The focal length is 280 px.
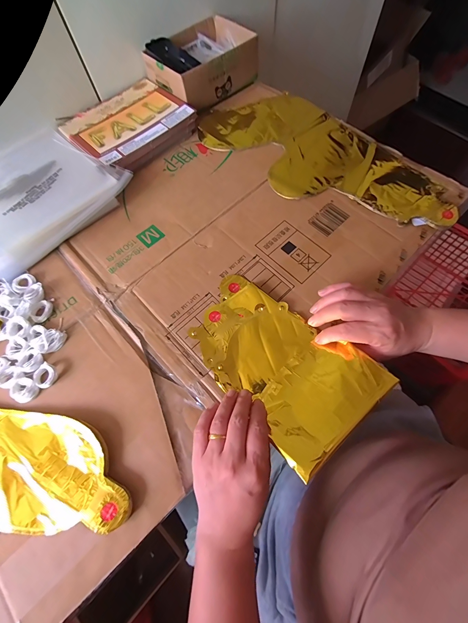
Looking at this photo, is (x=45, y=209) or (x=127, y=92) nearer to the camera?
(x=45, y=209)

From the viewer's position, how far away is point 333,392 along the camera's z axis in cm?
29.5

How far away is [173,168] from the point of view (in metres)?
0.483

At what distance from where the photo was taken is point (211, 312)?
0.358 meters

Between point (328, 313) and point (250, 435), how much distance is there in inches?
6.26

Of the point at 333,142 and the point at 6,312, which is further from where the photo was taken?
the point at 333,142

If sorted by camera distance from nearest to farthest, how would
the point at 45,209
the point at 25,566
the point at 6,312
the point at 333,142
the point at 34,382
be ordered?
the point at 25,566
the point at 34,382
the point at 6,312
the point at 45,209
the point at 333,142

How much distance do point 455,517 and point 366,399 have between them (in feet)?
0.343

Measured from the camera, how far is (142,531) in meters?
0.278

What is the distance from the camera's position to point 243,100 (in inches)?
21.55

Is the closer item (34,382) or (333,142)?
(34,382)

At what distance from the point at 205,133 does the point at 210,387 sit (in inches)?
18.06

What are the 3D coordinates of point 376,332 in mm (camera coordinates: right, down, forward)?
(153, 22, 295)

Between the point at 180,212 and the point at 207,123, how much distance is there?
0.219 meters

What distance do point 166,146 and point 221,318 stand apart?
35.1 centimetres

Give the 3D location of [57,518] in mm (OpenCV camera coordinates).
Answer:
(-177, 208, 276)

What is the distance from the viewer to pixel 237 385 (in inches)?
13.00

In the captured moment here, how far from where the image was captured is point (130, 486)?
0.954 feet

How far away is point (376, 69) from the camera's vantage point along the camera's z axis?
4.483 ft

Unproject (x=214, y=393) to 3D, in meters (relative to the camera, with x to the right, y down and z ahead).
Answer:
(-0.023, 0.098, 0.330)

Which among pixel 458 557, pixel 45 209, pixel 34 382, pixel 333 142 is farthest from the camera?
pixel 333 142

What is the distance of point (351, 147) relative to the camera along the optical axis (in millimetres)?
473

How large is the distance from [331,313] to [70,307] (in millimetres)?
346
